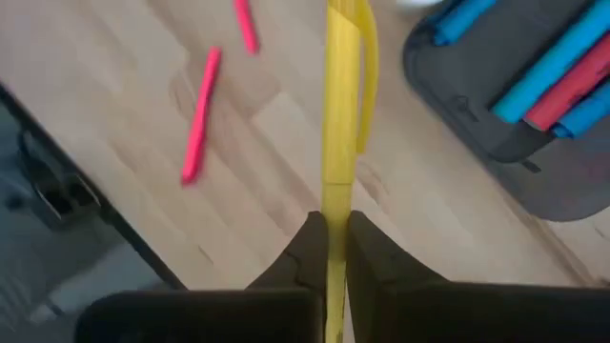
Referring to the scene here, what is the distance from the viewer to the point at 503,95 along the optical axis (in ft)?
0.745

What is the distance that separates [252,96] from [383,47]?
0.118m

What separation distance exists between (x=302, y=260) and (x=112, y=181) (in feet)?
1.129

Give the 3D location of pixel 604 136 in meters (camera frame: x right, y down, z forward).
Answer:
(0.217, -0.027, 0.219)

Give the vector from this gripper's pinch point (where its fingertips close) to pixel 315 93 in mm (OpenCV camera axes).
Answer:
(0, -87, 154)

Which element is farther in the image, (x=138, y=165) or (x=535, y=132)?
(x=138, y=165)

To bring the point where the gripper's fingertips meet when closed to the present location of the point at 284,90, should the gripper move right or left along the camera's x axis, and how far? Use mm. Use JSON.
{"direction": "left", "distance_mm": 26}

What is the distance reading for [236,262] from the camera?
0.331m

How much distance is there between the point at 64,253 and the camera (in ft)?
1.258

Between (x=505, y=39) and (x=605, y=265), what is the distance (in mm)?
197

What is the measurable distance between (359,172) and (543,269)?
17.4cm

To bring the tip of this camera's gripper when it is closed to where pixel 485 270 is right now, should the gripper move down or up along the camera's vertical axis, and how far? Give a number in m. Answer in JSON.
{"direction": "down", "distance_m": 0.066}

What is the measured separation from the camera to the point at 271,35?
0.259 metres

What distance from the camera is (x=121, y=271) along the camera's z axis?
1.230 ft

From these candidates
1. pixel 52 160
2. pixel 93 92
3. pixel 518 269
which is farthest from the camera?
pixel 52 160

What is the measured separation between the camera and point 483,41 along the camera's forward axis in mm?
222

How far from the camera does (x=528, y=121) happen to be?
214 mm

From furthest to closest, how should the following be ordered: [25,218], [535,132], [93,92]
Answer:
1. [25,218]
2. [93,92]
3. [535,132]

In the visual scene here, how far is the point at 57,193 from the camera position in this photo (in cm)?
31.4

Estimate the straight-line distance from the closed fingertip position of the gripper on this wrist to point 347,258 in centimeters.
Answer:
2.4

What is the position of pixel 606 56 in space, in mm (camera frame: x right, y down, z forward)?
(192, -74, 194)

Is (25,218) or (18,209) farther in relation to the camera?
(25,218)

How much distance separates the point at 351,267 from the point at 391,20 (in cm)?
21.5

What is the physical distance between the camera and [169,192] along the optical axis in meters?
0.327

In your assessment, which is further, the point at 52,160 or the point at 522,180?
the point at 52,160

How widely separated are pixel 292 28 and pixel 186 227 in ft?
0.747

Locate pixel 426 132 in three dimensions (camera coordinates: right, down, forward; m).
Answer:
(0.101, -0.034, 0.251)
